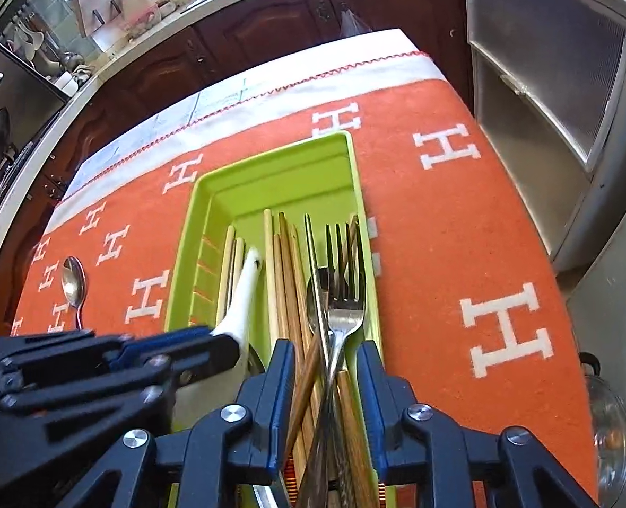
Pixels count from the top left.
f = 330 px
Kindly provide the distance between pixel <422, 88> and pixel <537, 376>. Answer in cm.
I get 30.8 cm.
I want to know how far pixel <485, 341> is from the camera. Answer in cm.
That's 16.8 cm.
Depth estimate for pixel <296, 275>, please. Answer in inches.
9.2 in.
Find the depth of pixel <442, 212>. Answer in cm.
22.5 cm or so.
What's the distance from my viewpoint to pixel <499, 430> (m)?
0.138 m, roughly.
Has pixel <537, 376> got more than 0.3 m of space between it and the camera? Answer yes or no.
no
